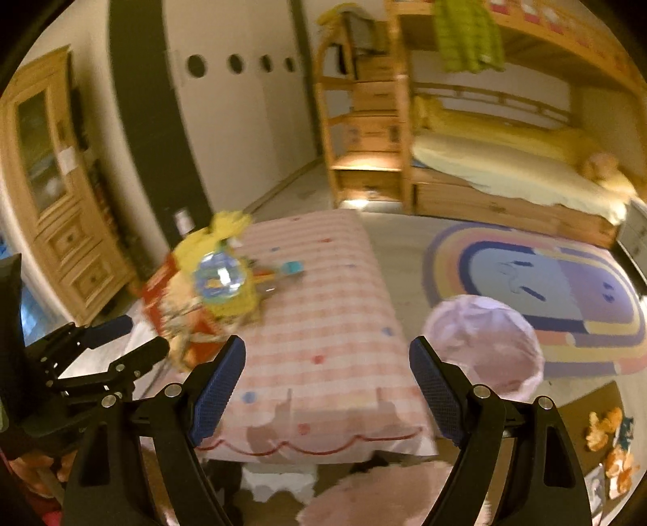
excess range of pixel [269, 434] relative to pixel [149, 360] = 7.6 cm
distance pixel [269, 434] to pixel [426, 185] = 130.8 cm
pixel [524, 181] distance from lens = 91.2 cm
pixel [453, 112] z-depth = 172.8 cm
distance pixel [485, 175] to pixel [453, 112] = 130.4 cm
pixel [431, 113] vs pixel [485, 175] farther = Pixel [431, 113]
estimated 3D distance, pixel [149, 360] to pixel [524, 181] = 148.1 cm
pixel [426, 185] distance from viewpoint = 118.8 cm
